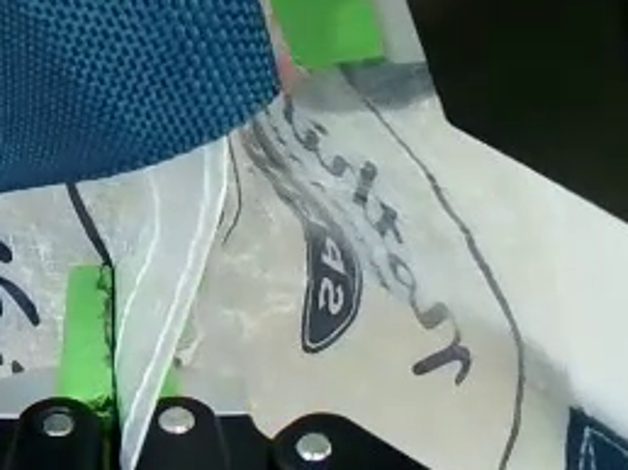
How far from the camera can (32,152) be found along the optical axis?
0.120 meters

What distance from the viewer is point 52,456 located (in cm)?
10.2

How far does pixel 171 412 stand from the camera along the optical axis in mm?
118

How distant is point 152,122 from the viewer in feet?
0.373

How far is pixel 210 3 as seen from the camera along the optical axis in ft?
0.357

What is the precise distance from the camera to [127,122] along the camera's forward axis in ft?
0.374

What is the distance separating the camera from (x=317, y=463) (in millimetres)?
111

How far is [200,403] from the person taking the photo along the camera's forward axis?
0.396 feet
